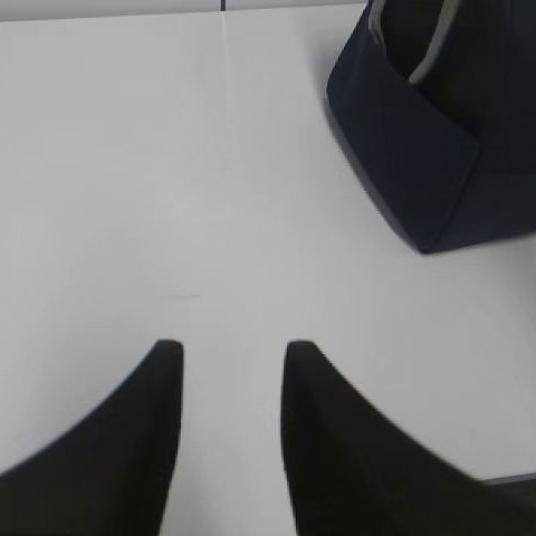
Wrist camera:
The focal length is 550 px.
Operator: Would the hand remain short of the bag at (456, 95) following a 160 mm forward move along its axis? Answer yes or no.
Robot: yes
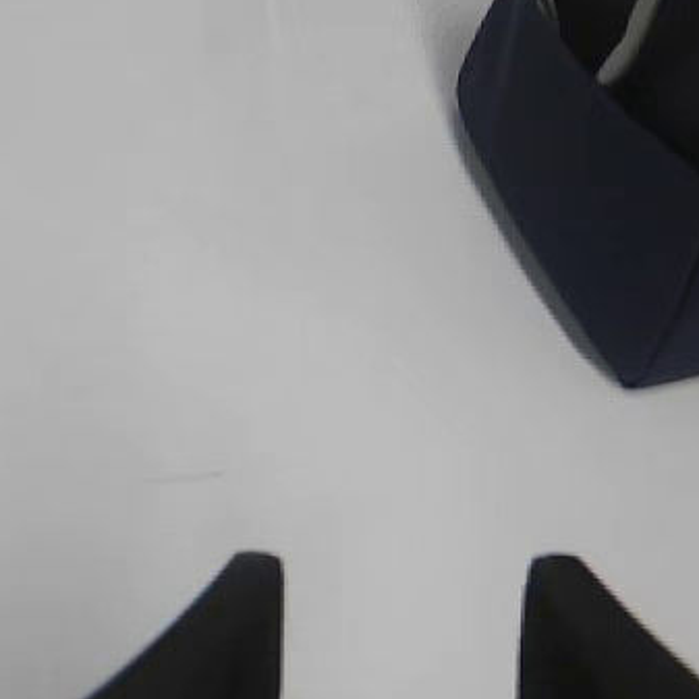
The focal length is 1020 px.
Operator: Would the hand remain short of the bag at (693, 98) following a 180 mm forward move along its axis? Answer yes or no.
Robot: yes
